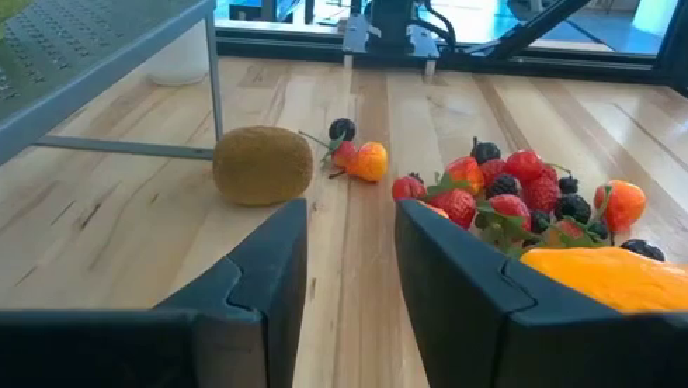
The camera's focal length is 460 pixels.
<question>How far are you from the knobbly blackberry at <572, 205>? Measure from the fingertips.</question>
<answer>The gap is 26.9 cm.</answer>
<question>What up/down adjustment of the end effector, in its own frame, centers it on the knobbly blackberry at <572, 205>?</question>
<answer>Move the gripper 9.7 cm down.</answer>
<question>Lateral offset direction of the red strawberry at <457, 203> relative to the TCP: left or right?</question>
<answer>From what I can see, right.</answer>
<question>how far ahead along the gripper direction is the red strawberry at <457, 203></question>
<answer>That'd be 17.0 cm.</answer>
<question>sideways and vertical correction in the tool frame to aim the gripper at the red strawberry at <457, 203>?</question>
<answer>You'd move 8.1 cm right and 8.6 cm down.</answer>
